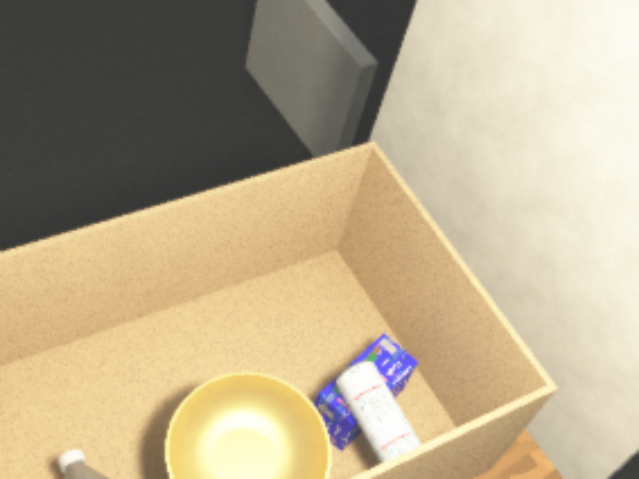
Query: please estimate depth for the can at pixel (375,412)
I need it in mm.
Result: About 1121 mm.
Query: Not the pixel distance, the real one: how far is the can at pixel (375,412) from the bowl at pixel (247,450), in mm?
Result: About 159 mm.
Query: Which has the larger distance to the camera, pixel (249,389) or pixel (339,256)?
Result: Pixel (339,256).
Query: How distant is pixel (269,215) from pixel (335,432), in mm?
Result: About 291 mm.
Query: From the viewpoint of this shot, is the bowl at pixel (247,450) under 2400 mm away?
Result: Yep.
Query: Where along the depth axis is pixel (457,150), counting from the camera, in mm?
Result: About 1359 mm.
Query: I want to know how far pixel (409,367) is from the camera. I need it in mm.
Result: About 1224 mm.
